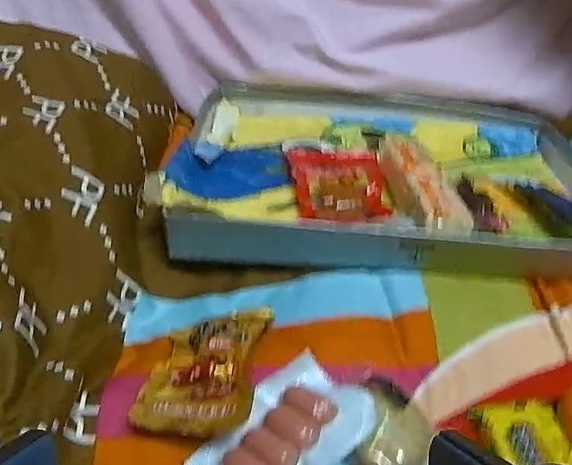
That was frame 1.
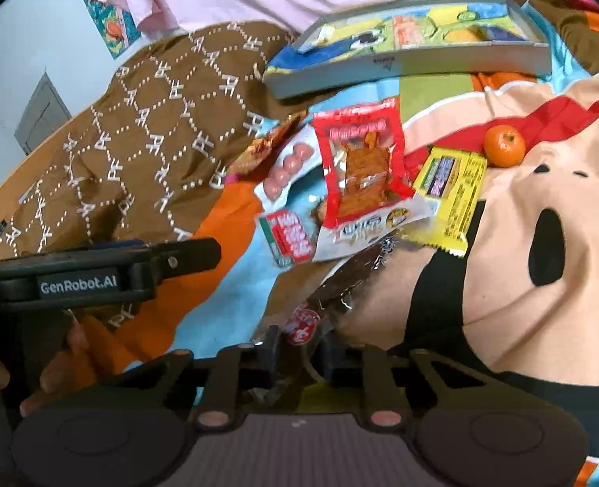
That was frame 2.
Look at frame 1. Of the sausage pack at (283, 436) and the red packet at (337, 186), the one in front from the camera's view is the sausage pack.
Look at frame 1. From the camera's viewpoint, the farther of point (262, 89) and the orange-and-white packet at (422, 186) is point (262, 89).
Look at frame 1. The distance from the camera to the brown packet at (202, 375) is 29 centimeters.
